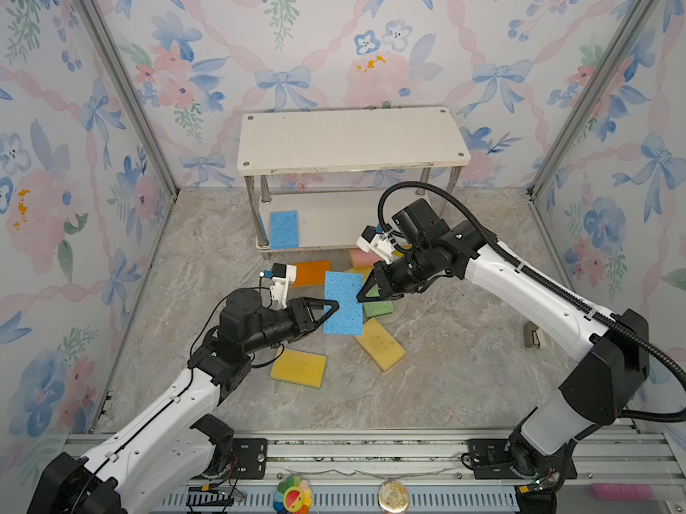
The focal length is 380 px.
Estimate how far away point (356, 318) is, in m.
0.733
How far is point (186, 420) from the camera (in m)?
0.523
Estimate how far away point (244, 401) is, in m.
0.828
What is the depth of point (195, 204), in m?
1.201
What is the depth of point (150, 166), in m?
1.138
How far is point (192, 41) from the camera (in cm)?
90.4
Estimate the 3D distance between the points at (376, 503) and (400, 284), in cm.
41.9
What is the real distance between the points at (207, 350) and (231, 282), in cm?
42.0
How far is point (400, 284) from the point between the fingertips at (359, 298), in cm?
10.8
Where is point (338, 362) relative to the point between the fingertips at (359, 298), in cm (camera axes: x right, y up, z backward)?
-3.8, -17.3, -13.3
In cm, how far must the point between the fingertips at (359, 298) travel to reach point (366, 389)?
24.2
